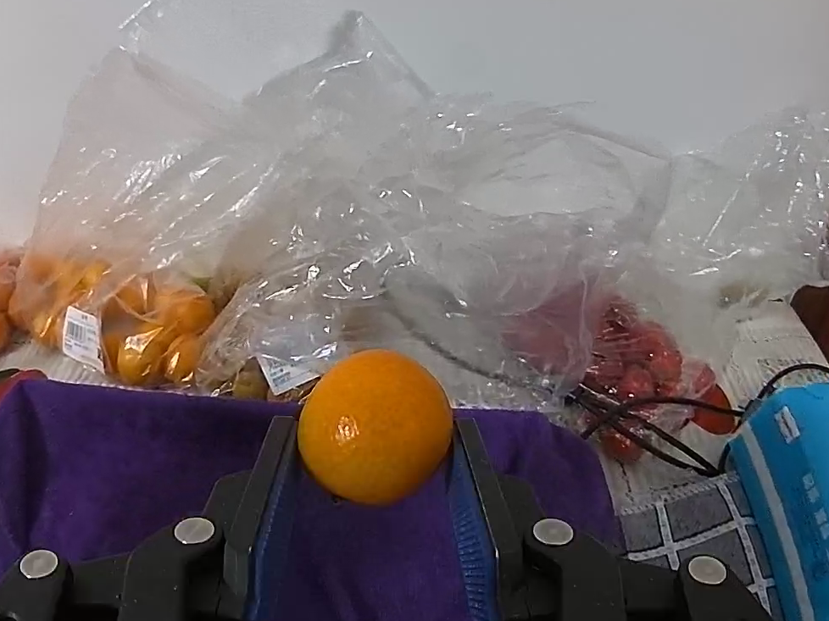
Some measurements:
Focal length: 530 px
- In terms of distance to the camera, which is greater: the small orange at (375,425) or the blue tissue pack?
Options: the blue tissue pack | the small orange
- the blue tissue pack
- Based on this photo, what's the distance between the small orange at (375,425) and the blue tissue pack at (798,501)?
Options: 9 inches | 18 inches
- 9 inches
